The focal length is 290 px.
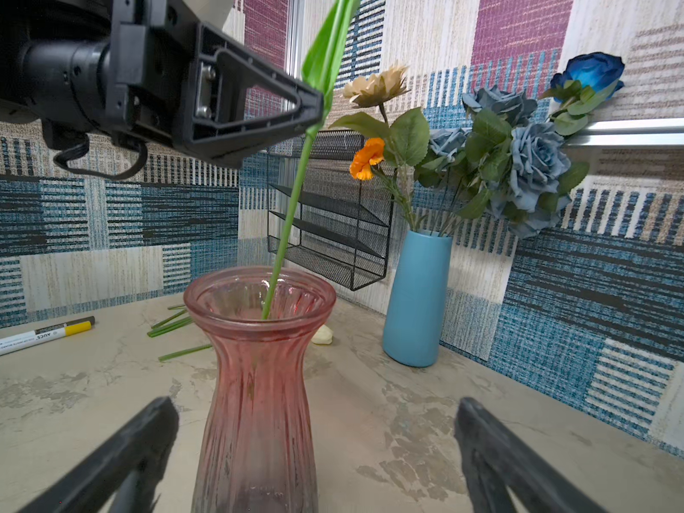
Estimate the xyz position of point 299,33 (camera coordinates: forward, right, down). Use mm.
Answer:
(811, -125, -599)

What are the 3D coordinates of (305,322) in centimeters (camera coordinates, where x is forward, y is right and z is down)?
(16.1, -2.1, 3.5)

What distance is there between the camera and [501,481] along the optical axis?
80 millimetres

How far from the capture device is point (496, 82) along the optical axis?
53.0 cm

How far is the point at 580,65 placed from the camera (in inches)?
16.56

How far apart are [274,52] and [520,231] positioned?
0.77m

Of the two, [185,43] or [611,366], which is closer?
[185,43]

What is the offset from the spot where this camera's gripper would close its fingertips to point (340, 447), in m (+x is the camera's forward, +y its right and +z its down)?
(0.251, 0.007, 0.162)

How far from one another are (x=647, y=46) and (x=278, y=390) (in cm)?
60.6

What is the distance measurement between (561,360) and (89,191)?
0.95 metres

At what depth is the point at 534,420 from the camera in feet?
1.46

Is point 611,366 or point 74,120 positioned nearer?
point 74,120

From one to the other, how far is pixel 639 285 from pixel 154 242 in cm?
92.0

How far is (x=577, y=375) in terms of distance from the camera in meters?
0.51

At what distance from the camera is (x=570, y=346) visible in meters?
0.52

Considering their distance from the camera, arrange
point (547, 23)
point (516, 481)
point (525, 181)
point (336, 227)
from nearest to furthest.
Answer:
point (516, 481)
point (525, 181)
point (547, 23)
point (336, 227)

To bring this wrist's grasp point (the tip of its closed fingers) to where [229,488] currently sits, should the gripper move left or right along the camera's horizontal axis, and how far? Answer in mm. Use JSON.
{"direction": "left", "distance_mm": 63}

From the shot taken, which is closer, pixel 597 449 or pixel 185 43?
pixel 185 43

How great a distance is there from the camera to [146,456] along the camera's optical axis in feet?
0.25

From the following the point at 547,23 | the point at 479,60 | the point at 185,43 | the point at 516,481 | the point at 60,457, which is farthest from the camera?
the point at 479,60

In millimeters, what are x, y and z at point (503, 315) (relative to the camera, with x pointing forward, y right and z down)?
(575, 299, 103)

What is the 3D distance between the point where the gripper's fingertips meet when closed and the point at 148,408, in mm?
49

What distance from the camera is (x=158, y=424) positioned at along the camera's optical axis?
8.1 cm

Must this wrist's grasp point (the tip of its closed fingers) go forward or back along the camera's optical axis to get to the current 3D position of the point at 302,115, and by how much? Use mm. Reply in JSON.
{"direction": "forward", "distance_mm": 71}

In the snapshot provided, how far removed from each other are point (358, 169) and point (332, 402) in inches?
13.57

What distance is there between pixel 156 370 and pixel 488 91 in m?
0.60

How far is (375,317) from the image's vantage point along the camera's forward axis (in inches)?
27.22
